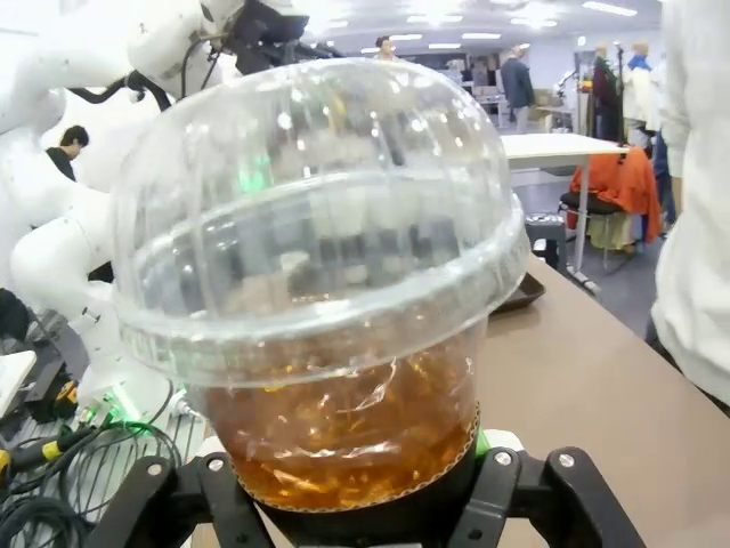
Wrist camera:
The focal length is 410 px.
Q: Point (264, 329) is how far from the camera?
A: The camera is separated from point (264, 329) by 6.4 cm.
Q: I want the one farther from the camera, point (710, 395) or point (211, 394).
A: Ranking point (710, 395) and point (211, 394) by depth, the farther comes out as point (710, 395).
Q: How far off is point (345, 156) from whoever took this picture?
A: From the lens, point (345, 156) is about 6.9 cm away.
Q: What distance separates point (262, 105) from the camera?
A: The image puts point (262, 105) at a depth of 6.9 cm.
